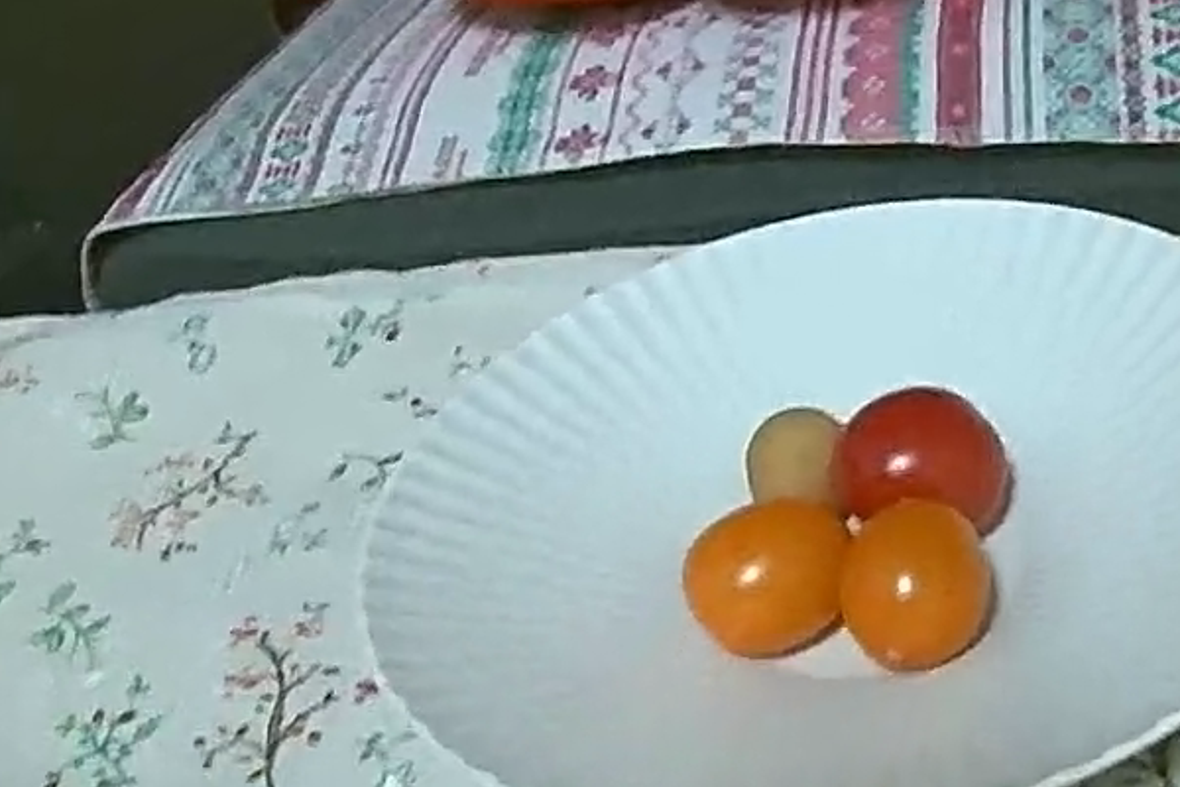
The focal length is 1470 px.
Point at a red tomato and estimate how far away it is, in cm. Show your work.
Position in the image: (905, 447)
Endpoints: (837, 448), (1009, 465)
Size in pixels = √((1009 - 837)² + (465 - 448)²) = 173 px
Actual size ≈ 3.8 cm
Depth = focal length × actual size / size in pixels = 1470 × 3.8 / 173 = 32.3 cm
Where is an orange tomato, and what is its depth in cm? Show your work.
Position in the image: (917, 589)
Endpoints: (887, 506), (940, 663)
Size in pixels = √((940 - 887)² + (663 - 506)²) = 166 px
Actual size ≈ 3.3 cm
Depth = focal length × actual size / size in pixels = 1470 × 3.3 / 166 = 29.2 cm
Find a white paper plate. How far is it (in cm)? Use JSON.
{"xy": [1167, 412], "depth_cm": 31.8}
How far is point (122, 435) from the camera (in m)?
0.444
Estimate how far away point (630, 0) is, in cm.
50.3
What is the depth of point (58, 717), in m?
0.359
